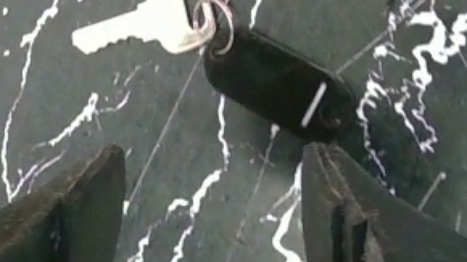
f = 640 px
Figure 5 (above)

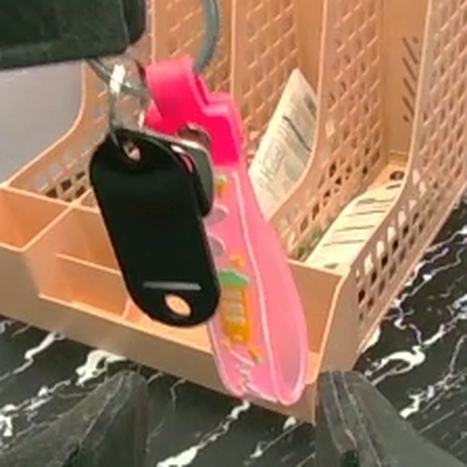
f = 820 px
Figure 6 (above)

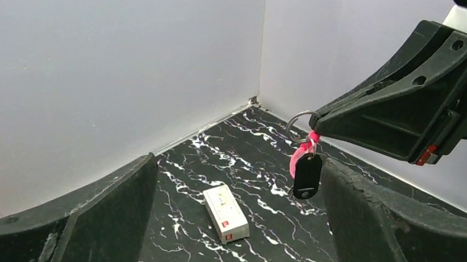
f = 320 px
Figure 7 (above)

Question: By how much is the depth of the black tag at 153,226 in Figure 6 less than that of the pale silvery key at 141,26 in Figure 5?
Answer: 1.6 inches.

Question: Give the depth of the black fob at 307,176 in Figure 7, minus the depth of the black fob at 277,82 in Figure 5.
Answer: 2.6 inches.

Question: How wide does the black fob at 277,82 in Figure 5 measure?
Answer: Approx. 0.9 inches.

